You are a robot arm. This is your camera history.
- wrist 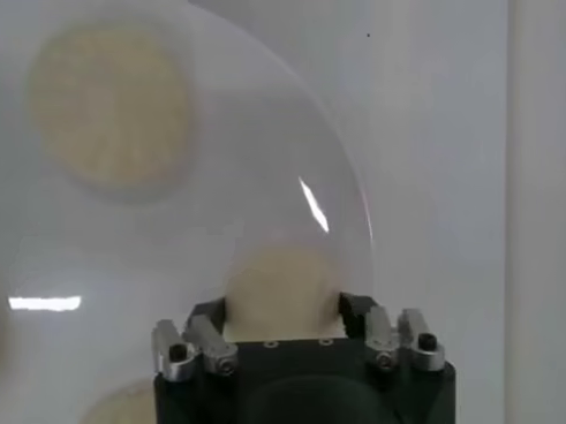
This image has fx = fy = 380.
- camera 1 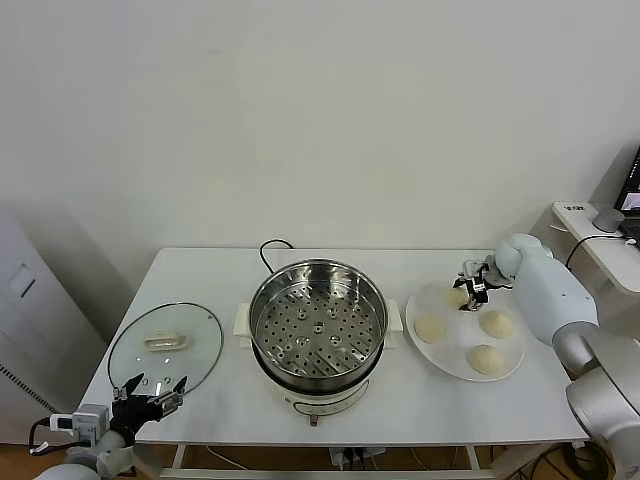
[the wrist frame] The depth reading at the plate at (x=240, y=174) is 239 mm.
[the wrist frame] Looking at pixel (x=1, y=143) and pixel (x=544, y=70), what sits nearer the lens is pixel (x=1, y=143).
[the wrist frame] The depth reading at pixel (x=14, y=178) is 188 mm.
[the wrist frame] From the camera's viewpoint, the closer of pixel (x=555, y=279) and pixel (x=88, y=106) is pixel (x=88, y=106).
